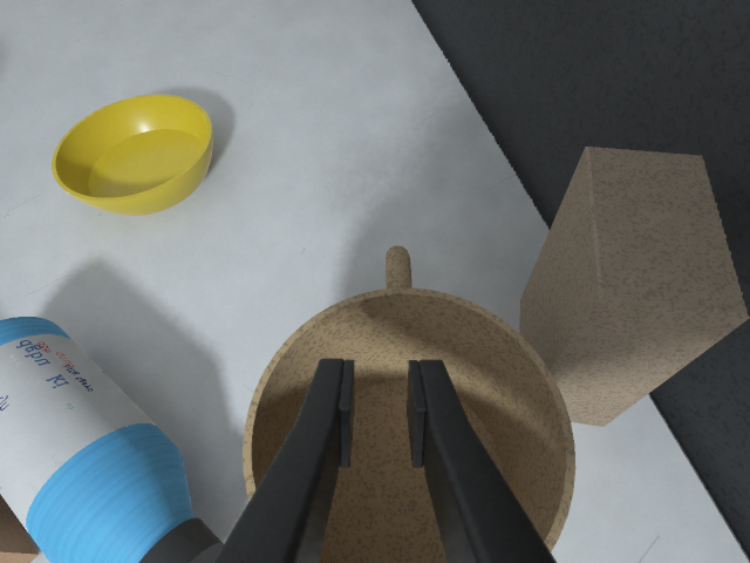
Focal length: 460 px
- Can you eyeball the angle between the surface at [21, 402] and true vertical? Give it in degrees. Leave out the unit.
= 83
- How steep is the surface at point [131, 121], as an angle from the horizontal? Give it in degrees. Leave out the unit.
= 65
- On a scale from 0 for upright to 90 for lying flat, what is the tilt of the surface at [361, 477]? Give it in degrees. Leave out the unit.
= 90
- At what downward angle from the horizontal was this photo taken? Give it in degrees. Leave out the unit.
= 57
